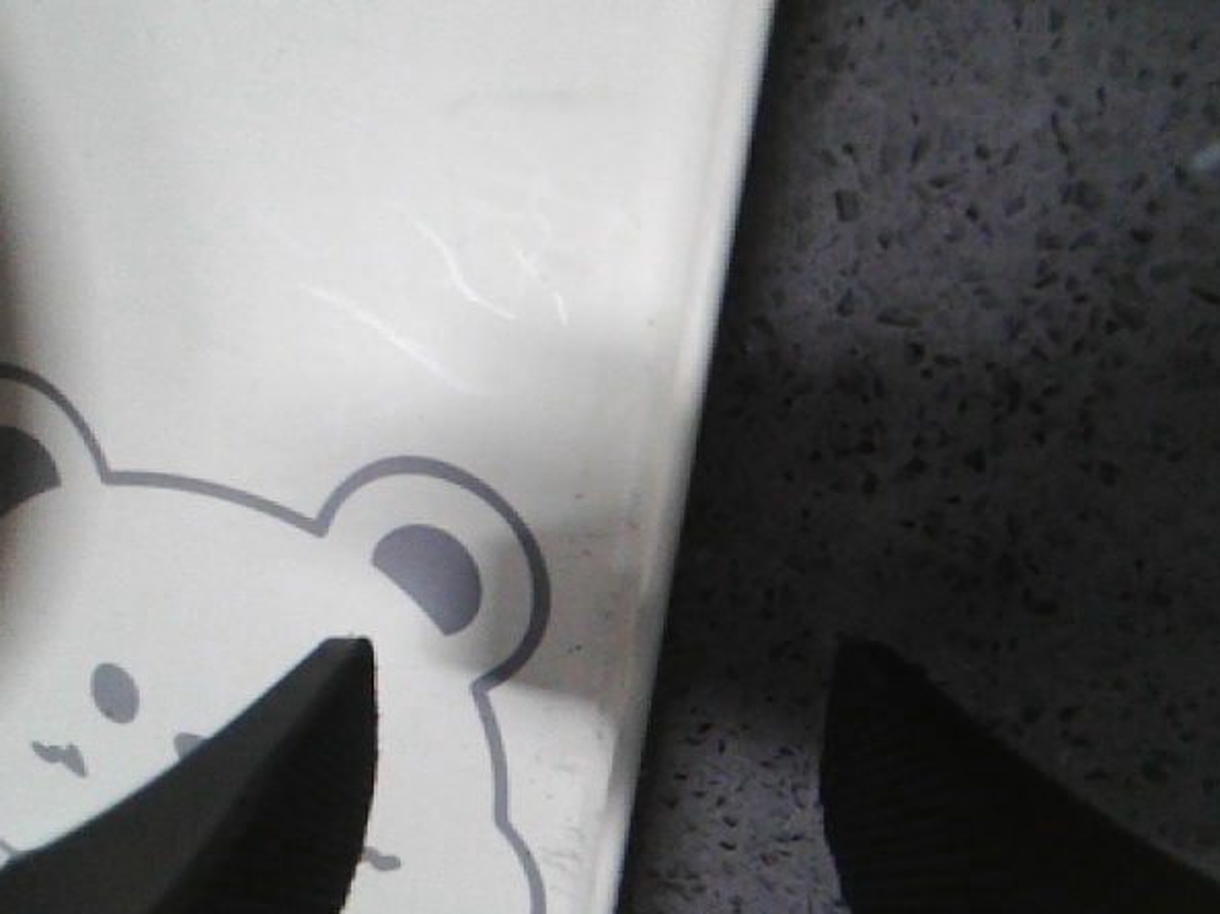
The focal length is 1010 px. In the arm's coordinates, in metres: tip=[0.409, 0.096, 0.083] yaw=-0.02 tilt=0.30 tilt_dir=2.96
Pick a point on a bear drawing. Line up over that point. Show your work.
Bear drawing: pixel (261, 619)
Going straight down, the gripper lands at: (637, 664)
Offset right in the image: about -0.060 m
Offset up in the image: about -0.006 m (measured in the arm's xy plane; from this camera angle, the point appears above the landing spot)
Image right, in the arm's axes = (cos(yaw), sin(yaw)) = (cos(-0.02), sin(-0.02)) = (1.000, -0.020)
Image up, in the arm's axes = (-sin(yaw), cos(yaw)) = (0.020, 1.000)
Move = offset right * image right + offset up * image up = -0.060 * (1.000, -0.020) + (-0.006) * (0.020, 1.000) = (-0.060, -0.005) m
Goal = tip + move = (0.409, 0.096) + (-0.060, -0.005) = (0.349, 0.091) m
Distance to move = sqrt((-0.060)^2 + (-0.005)^2) = 0.060 m
Lined up before the move (within 0.02 m)? 0.060 >= 0.02, so no
